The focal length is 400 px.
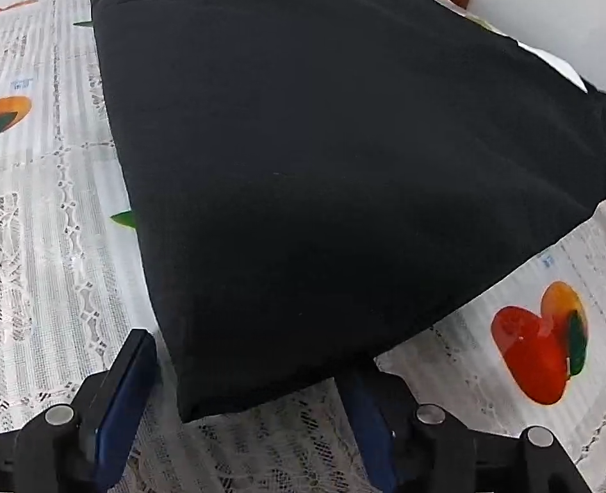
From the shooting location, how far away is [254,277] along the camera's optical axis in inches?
3.64

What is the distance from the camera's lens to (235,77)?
5.01 inches

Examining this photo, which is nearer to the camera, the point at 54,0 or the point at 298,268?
the point at 298,268

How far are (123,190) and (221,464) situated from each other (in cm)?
11.9

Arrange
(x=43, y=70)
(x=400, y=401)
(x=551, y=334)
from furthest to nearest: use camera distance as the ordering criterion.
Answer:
(x=43, y=70) > (x=551, y=334) > (x=400, y=401)

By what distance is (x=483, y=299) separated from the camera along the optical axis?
0.538 ft

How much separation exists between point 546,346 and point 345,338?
4.81 inches

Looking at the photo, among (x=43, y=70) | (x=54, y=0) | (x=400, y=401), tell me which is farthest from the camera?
(x=54, y=0)

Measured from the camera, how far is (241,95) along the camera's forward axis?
0.401 ft

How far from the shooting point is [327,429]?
117 mm

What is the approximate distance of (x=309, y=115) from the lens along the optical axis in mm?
120

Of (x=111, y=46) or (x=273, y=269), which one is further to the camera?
(x=111, y=46)

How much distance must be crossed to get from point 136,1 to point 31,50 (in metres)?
0.137

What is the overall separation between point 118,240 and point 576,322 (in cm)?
22.3

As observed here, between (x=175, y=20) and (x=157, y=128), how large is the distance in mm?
71

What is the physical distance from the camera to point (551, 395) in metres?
0.140

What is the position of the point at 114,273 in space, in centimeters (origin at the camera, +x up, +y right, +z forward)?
(-1.0, -6.9, 13.3)

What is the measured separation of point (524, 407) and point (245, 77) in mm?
167

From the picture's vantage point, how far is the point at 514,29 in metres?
0.556

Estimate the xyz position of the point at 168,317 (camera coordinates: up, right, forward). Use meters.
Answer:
(-0.017, -0.032, 0.089)

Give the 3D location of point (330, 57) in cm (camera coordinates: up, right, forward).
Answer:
(7.3, 1.3, 14.1)

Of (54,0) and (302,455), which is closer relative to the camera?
(302,455)

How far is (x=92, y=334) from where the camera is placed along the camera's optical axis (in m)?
0.116
